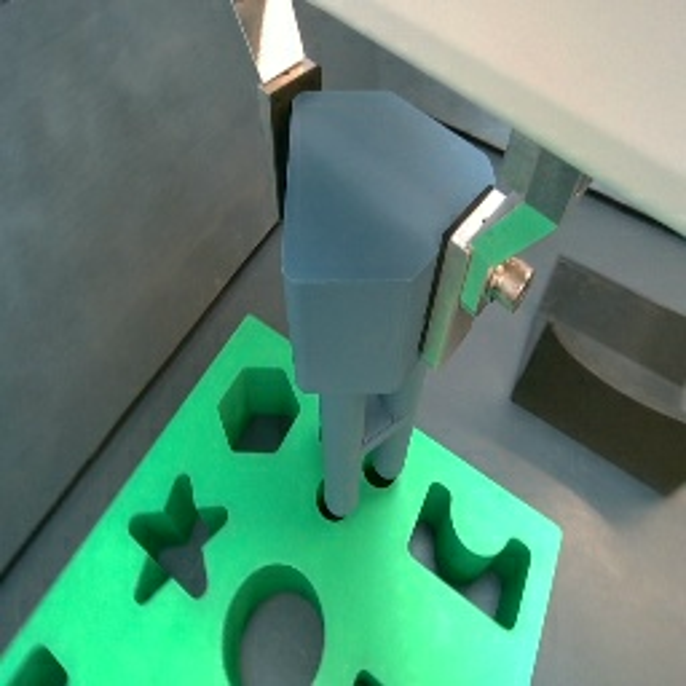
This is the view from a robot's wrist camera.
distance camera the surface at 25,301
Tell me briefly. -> 25.5 centimetres from the camera.
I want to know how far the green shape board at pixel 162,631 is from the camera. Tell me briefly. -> Close to 21.5 centimetres.
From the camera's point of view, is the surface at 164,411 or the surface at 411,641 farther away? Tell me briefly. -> The surface at 164,411 is more distant.
